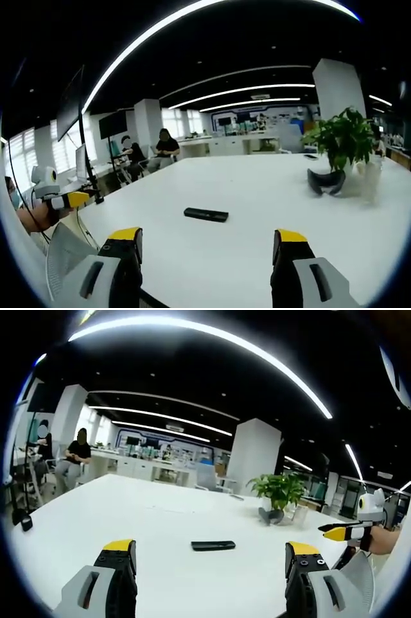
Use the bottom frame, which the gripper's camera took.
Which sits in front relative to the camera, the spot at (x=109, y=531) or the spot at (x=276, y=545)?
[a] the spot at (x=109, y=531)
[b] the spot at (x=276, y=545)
a
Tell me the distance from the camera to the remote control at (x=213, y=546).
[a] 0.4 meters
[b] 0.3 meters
a
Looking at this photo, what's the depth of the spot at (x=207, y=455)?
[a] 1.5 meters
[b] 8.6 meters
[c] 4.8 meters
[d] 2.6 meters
c
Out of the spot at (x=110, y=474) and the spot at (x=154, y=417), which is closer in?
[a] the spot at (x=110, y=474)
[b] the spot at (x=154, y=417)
a
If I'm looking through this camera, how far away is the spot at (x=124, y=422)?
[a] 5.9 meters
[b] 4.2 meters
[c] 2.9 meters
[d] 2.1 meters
b
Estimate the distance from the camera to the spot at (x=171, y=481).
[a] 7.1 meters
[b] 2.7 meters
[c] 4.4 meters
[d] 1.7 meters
c
